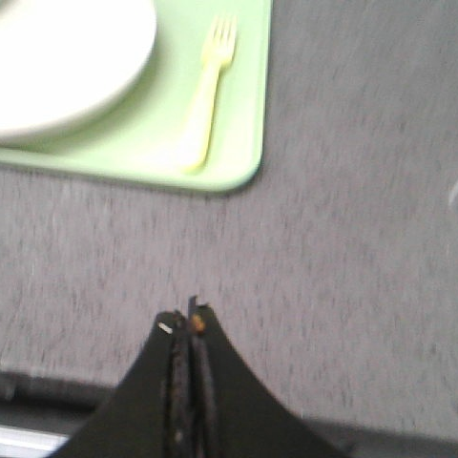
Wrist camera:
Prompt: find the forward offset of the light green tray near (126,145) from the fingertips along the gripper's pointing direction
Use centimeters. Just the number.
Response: 23.6

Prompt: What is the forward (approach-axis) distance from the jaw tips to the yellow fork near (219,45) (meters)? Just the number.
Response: 0.338

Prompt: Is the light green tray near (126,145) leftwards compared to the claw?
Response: yes

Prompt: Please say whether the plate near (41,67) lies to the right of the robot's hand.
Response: no

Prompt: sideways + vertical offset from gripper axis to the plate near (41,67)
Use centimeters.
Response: left by 11.6, up by 5.1

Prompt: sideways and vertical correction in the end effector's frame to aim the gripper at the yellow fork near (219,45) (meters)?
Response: right by 0.031, up by 0.068

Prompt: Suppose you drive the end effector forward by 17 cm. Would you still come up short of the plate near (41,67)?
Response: yes

